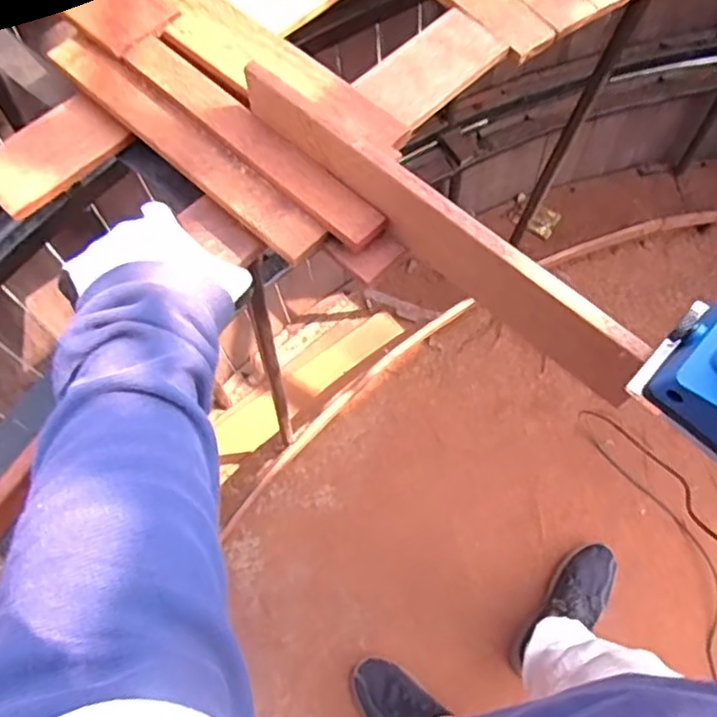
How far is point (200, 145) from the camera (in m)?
0.491
